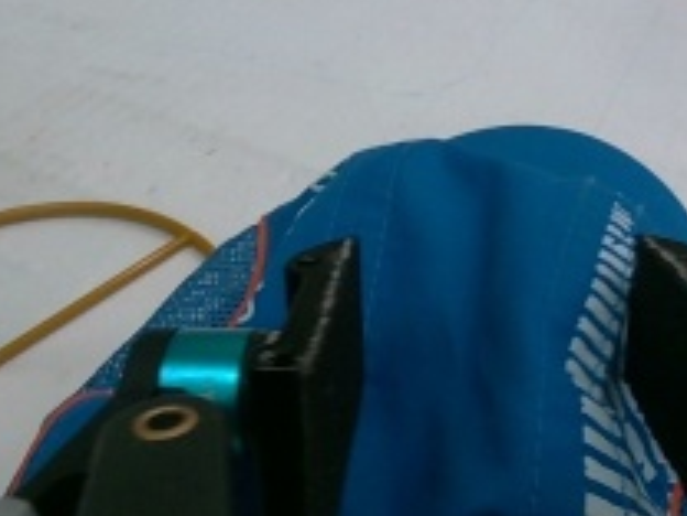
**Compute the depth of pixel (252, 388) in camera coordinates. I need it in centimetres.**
7.6cm

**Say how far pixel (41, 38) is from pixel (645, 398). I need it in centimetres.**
41.7cm

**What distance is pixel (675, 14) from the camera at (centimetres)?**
39.0cm

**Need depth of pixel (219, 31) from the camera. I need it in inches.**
16.3in

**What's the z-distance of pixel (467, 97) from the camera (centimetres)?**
34.1cm

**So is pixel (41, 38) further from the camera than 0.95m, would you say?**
no

